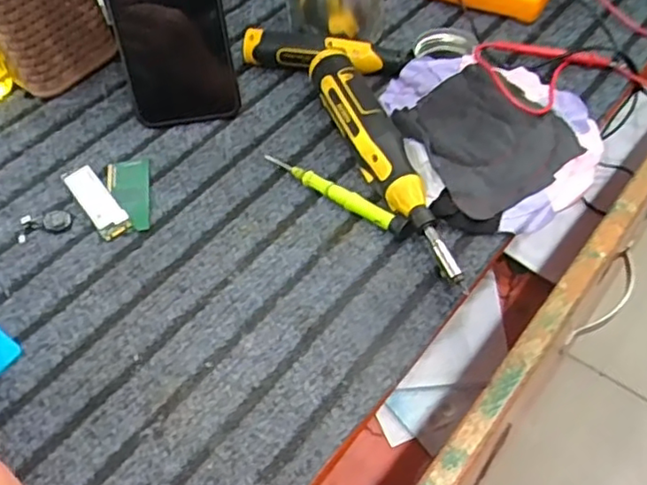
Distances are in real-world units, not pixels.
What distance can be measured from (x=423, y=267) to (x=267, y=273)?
103 millimetres

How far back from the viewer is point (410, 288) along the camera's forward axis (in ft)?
1.366

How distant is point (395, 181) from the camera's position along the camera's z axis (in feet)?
1.446

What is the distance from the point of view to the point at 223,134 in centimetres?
51.8

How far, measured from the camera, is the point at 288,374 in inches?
15.11

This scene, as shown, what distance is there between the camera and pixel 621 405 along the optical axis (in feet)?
3.656

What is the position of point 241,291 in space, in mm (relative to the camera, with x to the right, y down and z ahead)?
(-53, 32, 423)

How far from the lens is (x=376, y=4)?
0.567m

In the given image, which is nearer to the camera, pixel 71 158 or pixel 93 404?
pixel 93 404

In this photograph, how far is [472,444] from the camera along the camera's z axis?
1.158ft

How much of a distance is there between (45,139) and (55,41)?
0.081 meters

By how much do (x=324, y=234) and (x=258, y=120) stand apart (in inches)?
5.29

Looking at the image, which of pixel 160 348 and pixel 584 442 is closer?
pixel 160 348

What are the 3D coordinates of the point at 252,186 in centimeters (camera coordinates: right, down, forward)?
(-5.2, -4.1, 48.2)

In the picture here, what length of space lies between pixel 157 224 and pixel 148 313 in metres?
0.074

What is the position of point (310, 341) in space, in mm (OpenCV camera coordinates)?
(-8, 60, 398)

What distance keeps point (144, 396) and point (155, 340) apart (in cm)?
3.8

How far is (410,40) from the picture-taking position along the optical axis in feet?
1.908

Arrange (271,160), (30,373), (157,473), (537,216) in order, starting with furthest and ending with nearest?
(271,160)
(537,216)
(30,373)
(157,473)

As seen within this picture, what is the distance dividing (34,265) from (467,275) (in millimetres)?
290

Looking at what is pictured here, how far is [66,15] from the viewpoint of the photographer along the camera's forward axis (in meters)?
0.528

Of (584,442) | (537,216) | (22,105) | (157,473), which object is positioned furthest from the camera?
(584,442)

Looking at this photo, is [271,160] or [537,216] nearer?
[537,216]
